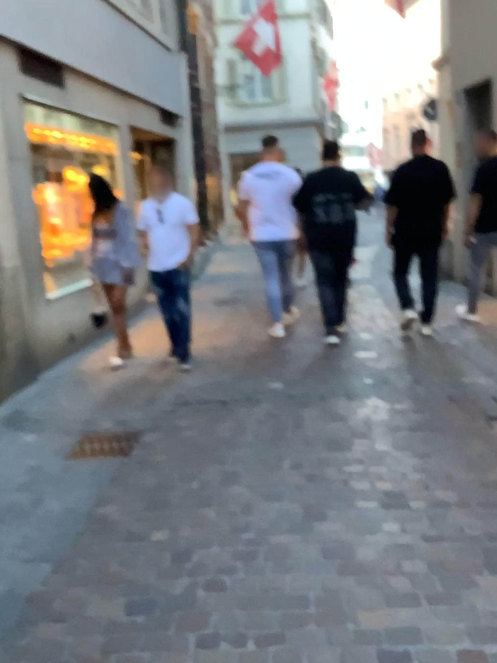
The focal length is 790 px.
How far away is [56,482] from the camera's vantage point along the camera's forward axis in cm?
390

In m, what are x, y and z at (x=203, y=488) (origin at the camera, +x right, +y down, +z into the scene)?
(-0.21, 0.73, 3.63)

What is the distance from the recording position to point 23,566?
9.89 ft

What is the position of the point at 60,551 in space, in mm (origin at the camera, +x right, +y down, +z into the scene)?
(-752, 879, 3119)

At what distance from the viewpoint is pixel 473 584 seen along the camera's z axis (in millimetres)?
2634

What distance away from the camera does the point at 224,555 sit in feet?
9.67

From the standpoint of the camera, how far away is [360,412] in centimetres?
443

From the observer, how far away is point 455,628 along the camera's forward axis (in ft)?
7.77

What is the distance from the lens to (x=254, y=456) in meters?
4.00

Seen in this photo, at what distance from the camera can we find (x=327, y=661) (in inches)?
87.7

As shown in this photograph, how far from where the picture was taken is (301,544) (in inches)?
118

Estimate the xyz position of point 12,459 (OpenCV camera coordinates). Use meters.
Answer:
(-1.28, 0.70, 4.24)
